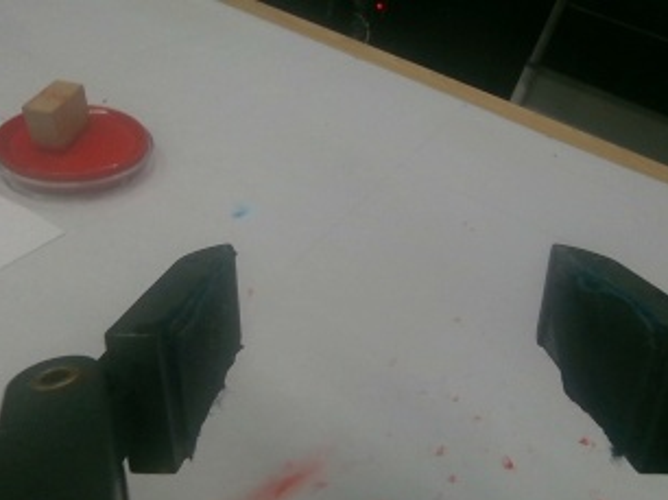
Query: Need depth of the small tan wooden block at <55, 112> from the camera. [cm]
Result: 24.0
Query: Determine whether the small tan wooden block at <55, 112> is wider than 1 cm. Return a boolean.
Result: True
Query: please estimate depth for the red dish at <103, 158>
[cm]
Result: 25.4
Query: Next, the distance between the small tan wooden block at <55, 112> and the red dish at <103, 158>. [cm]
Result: 3.0
